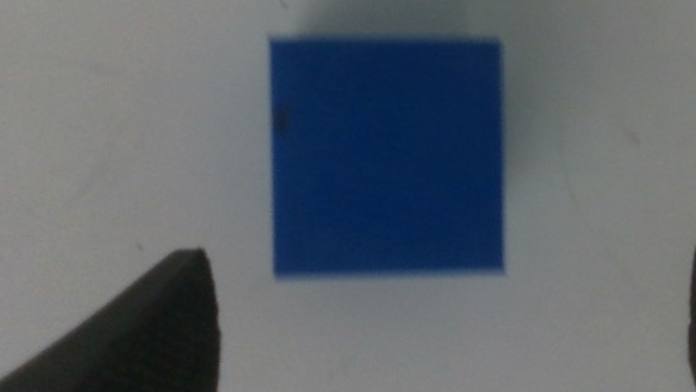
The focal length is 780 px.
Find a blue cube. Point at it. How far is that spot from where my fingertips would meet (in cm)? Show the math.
Where the fingertips would meet: pixel (468, 293), depth ≈ 11.9 cm
Blue cube: pixel (387, 102), depth ≈ 16.6 cm
Forward = object depth - fingertip depth = 16.6 - 11.9 = 4.7 cm
Right of the fingertips ≈ -1.6 cm
Down from the fingertips ≈ -2.9 cm
Straight-line distance = √(forward² + right² + down²) = √(4.7² + (-1.6)² + (-2.9)²) = 5.7 cm
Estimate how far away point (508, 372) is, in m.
0.22
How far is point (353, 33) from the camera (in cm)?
21.8
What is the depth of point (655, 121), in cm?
22.6
